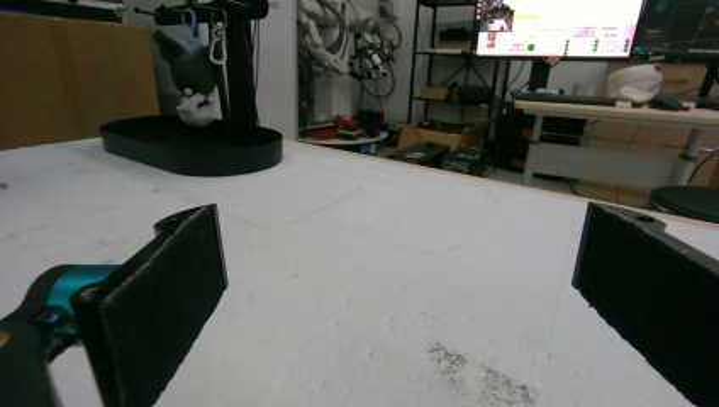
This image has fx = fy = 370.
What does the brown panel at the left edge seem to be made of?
It seems to be made of cardboard.

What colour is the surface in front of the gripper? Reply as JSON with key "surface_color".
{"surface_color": "white"}

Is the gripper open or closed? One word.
Open

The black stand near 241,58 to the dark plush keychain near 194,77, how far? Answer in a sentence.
The distance is about 3.0 inches.

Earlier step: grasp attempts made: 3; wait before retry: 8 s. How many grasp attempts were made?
3 attempts

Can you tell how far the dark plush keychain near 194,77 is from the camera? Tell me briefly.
20.2 inches or so.

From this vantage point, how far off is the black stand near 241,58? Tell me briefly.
Around 21.5 inches.

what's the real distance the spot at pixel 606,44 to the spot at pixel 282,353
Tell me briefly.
Around 69.8 inches, point to point.

